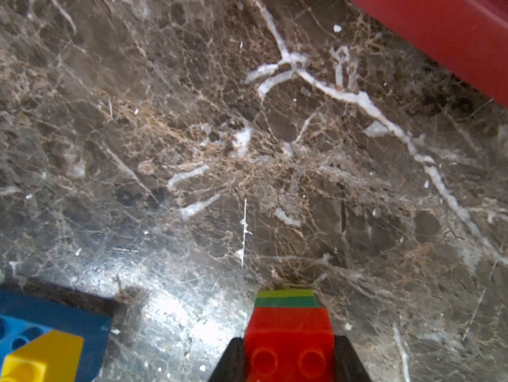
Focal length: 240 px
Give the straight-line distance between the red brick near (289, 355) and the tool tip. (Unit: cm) About 1.3 centimeters straight-line.
